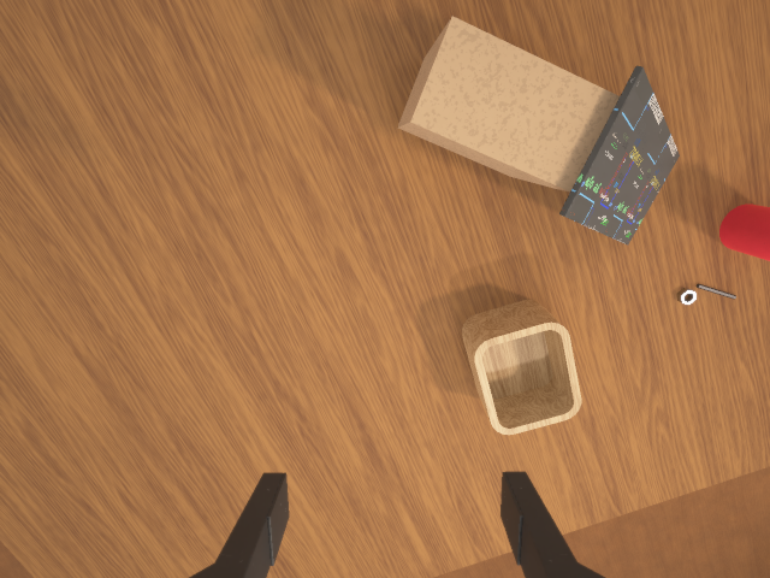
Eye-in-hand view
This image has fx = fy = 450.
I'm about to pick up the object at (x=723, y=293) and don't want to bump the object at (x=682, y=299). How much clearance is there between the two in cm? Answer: 0.5 centimetres.
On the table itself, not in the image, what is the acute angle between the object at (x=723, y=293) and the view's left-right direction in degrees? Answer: 17°.
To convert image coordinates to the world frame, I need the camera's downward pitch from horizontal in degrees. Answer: 71°.
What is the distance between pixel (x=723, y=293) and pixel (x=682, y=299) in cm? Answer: 4.0 centimetres.
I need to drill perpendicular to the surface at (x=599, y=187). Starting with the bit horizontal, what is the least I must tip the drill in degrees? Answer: 44°.
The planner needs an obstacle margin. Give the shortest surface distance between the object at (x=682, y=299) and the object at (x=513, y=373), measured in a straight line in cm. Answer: 12.0 centimetres.
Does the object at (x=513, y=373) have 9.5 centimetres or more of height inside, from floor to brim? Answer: No.
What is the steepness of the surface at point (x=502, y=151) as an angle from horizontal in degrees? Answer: 0°.
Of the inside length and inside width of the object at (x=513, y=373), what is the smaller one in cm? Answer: 6.6 centimetres.
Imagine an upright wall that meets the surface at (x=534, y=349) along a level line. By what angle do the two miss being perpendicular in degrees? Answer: 0°.
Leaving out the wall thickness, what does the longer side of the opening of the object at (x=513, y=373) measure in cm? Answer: 8.3 centimetres.
